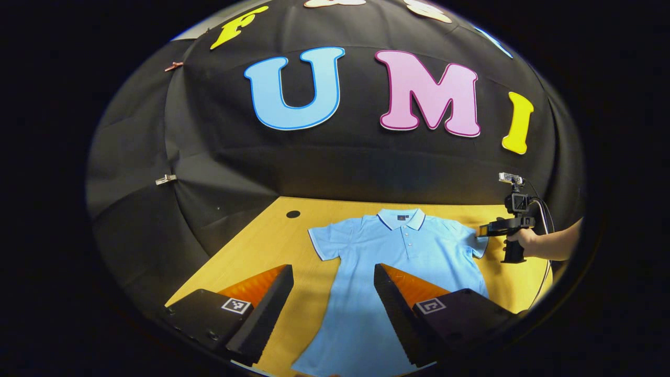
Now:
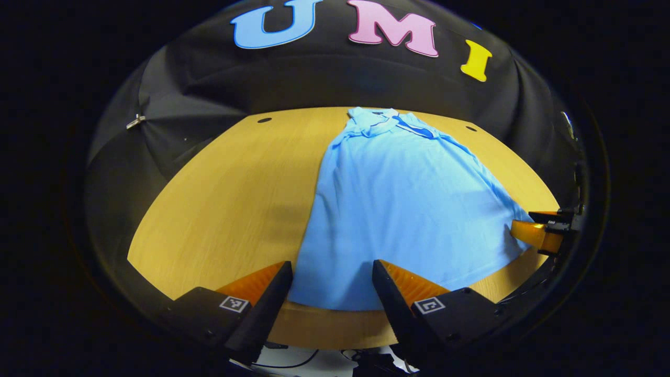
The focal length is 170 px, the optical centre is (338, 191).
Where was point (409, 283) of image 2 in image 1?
on the gripper
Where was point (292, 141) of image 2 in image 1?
[312, 263]
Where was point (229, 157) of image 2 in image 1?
[255, 267]
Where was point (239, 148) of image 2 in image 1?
[264, 257]
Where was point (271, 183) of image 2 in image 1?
[288, 313]
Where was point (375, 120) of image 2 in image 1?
[400, 235]
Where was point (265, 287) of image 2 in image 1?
on the gripper
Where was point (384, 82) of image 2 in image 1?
[418, 178]
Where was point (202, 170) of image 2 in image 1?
[231, 271]
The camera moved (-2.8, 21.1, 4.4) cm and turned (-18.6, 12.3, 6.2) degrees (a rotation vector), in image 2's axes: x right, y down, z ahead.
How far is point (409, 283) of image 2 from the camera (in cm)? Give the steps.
In image 1: it moves with the camera, so can't triangulate
Estimated depth ≈ 9.8 cm
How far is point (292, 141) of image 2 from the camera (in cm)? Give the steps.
In image 1: (312, 263)
Lens distortion: too large to triangulate
Estimated depth ≈ 35.7 cm
